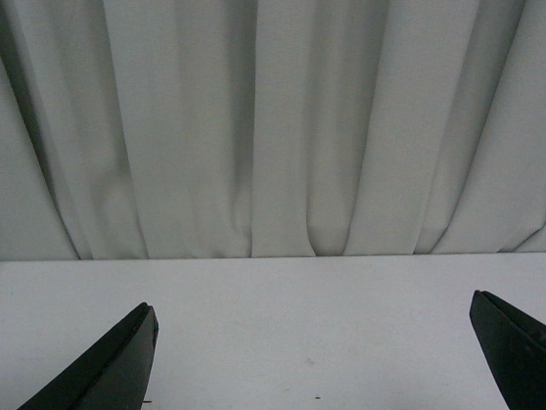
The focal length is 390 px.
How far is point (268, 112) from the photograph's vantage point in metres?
0.40

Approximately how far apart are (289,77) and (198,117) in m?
0.10

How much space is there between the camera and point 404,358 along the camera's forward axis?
39.5 cm

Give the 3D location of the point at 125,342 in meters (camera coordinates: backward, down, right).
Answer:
(-0.080, 0.029, -0.031)

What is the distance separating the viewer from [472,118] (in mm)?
430

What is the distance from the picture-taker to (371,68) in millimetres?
396

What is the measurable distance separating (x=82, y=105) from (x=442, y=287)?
0.47m

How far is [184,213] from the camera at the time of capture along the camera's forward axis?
1.559ft

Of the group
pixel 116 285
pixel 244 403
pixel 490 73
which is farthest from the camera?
pixel 116 285

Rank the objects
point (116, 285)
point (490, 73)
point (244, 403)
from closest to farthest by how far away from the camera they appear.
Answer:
point (244, 403) → point (490, 73) → point (116, 285)

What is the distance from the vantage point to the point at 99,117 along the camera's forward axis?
0.42 meters

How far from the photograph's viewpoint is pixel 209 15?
35.5 centimetres

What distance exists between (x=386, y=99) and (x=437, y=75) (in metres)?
0.05

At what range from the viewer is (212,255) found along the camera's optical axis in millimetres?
531

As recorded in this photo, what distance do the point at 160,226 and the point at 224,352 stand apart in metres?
0.18

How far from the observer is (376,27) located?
1.233 feet

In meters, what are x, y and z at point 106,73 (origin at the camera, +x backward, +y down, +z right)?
(-0.394, -0.133, -0.169)

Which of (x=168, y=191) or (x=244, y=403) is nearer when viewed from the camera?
(x=244, y=403)

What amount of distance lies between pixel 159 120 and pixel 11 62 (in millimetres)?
164

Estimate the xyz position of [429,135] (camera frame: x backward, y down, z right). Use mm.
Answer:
(-417, -73, 165)

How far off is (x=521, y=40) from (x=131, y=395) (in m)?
0.44

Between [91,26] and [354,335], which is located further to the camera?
[354,335]
